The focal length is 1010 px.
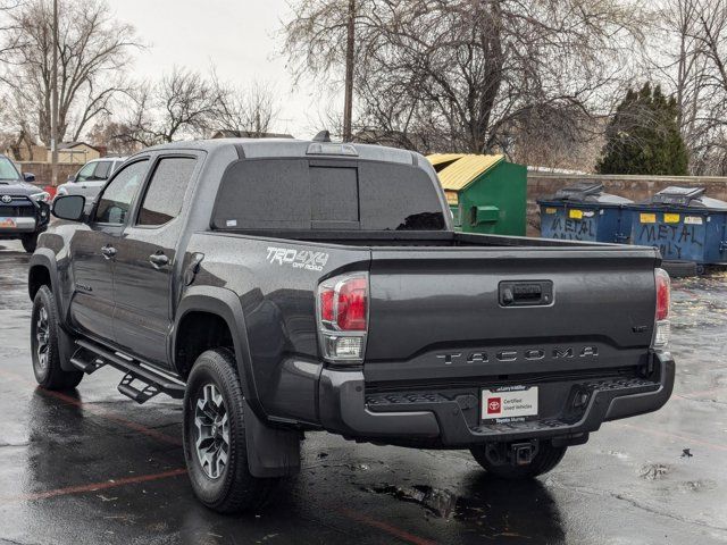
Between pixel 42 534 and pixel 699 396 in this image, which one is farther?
pixel 699 396

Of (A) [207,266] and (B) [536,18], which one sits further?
(B) [536,18]

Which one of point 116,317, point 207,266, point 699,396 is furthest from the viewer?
point 699,396

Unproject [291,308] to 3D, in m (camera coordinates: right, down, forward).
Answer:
(-0.32, 0.16, 4.46)

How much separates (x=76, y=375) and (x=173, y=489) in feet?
8.12

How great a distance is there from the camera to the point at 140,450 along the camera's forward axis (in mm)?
6160

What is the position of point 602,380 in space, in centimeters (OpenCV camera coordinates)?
(115, 52, 486)

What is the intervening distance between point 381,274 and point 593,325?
115cm

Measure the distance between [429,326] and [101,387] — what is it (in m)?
4.33

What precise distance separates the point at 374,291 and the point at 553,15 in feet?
64.4

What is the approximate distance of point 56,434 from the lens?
21.2 ft

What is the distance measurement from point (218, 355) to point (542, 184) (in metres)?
19.0

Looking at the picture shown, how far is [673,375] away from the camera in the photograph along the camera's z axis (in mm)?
5000

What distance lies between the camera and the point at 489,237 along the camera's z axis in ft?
20.6

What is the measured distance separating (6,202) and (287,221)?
570 inches

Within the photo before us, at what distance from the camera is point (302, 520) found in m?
4.96

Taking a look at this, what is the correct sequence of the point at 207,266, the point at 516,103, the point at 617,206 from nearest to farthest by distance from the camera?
the point at 207,266 → the point at 617,206 → the point at 516,103

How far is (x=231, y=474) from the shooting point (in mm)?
4812

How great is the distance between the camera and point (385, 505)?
525 centimetres

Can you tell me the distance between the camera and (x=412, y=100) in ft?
76.5

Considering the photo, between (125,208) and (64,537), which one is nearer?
(64,537)

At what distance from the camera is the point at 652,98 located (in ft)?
81.9

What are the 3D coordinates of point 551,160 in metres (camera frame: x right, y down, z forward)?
(4.66, -2.77, 25.06)
